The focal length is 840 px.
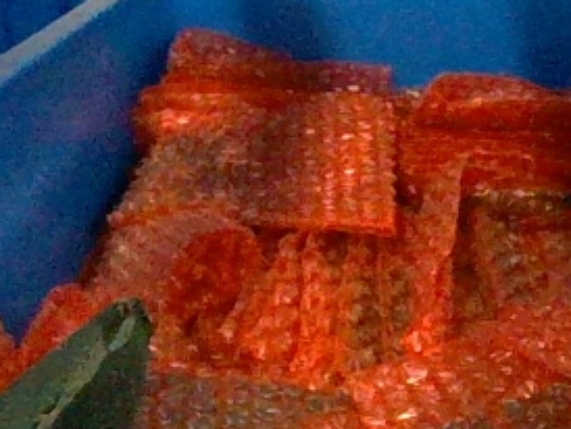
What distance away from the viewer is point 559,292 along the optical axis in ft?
1.200

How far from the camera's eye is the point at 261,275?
35.2 centimetres

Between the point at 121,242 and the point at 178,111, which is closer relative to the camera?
the point at 121,242

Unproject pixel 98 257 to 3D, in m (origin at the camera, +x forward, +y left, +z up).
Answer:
(0.443, 0.093, -0.021)

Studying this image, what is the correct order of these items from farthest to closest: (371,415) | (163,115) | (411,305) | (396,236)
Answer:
(163,115), (396,236), (411,305), (371,415)

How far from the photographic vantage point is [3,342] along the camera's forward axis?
30.6 centimetres

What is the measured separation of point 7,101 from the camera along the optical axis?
0.361 metres

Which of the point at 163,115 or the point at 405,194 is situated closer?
the point at 405,194

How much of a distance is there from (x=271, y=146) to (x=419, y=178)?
0.081 meters

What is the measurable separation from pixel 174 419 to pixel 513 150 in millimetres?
247

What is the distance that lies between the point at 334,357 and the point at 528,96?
0.208m

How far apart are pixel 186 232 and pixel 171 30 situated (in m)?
0.233

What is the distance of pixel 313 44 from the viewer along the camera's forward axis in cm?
54.4

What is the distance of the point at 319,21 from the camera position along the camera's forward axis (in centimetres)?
53.7

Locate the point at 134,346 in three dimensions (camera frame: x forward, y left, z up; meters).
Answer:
(0.101, 0.017, -0.015)

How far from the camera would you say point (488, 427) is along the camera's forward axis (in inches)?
10.22

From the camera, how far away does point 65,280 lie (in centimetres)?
40.8

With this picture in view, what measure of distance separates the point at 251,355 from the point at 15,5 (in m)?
0.405

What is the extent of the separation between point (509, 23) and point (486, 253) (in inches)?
7.87

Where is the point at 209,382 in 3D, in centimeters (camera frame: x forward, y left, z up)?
(28.5, 2.4, -5.4)

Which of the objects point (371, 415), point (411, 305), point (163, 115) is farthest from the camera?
point (163, 115)

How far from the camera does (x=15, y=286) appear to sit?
0.365 metres
